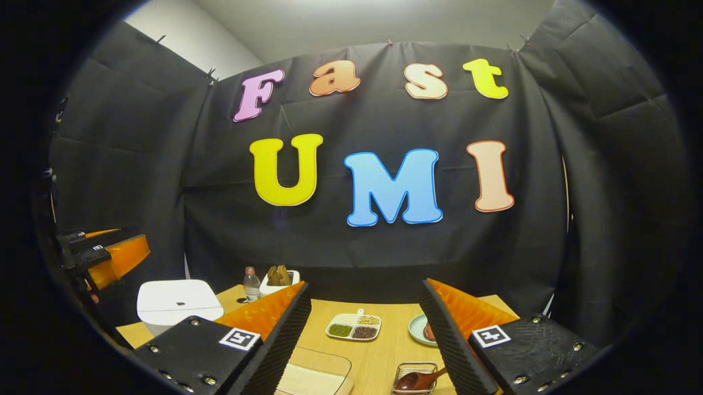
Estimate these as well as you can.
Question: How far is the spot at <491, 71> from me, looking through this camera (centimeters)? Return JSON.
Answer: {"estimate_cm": 72.7}

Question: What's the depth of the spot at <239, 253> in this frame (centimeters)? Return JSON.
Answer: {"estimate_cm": 85.5}

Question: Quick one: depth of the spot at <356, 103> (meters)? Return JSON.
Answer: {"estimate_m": 0.825}

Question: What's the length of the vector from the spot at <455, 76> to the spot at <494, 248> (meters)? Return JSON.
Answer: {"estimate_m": 0.851}

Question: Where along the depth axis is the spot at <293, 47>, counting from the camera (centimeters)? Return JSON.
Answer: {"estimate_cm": 184.5}

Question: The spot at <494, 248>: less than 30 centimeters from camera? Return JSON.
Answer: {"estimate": false}

